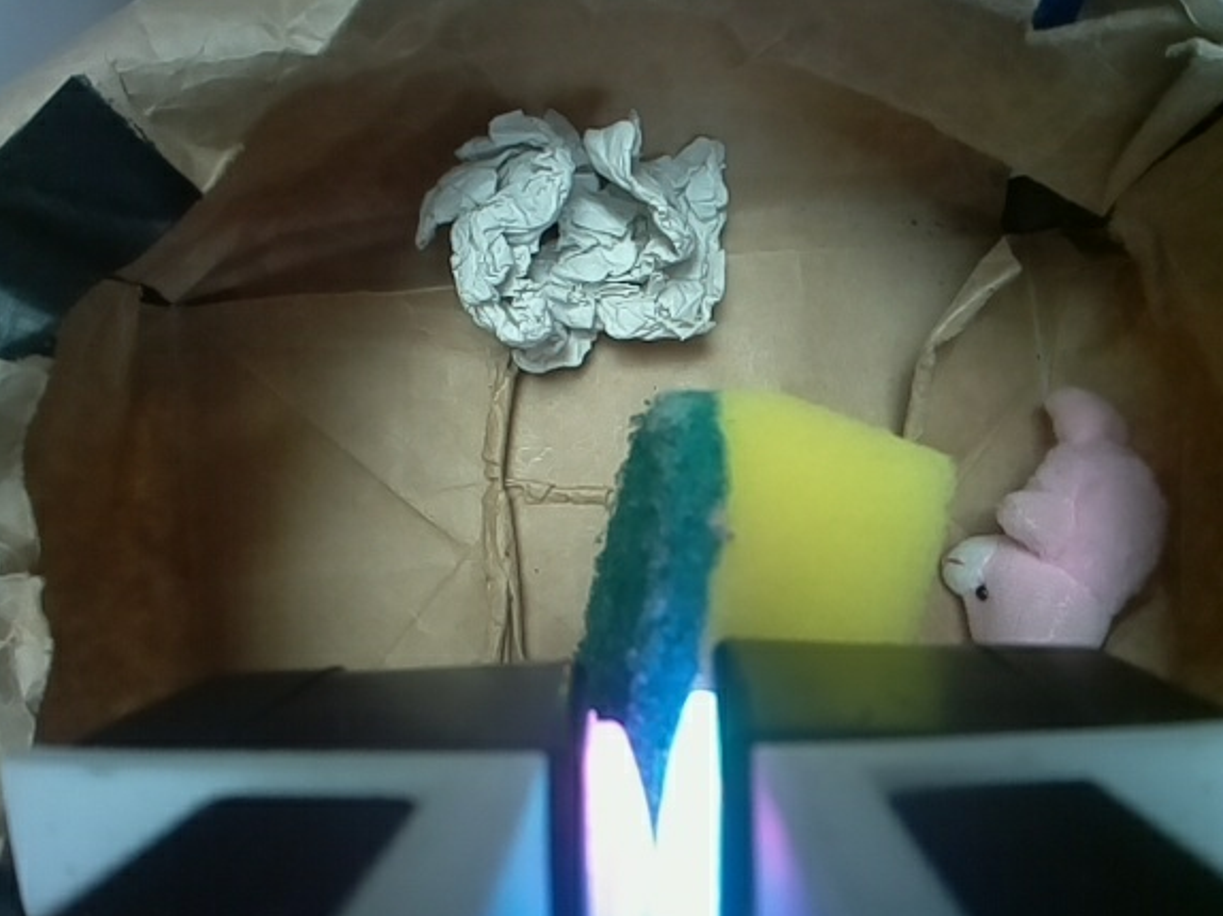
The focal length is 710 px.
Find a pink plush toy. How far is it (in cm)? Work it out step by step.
Location: (1074, 525)
Edge pixels: (1006, 499), (1142, 587)
Size in the image = √((1142 - 1006)² + (587 - 499)²) = 162 px
Actual size ≈ 4.2 cm
Distance from the camera = focal length · actual size / size in the image = 710 · 4.2 / 162 = 18.4 cm
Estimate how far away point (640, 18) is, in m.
0.143
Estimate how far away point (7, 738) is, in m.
0.088
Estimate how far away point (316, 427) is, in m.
0.187
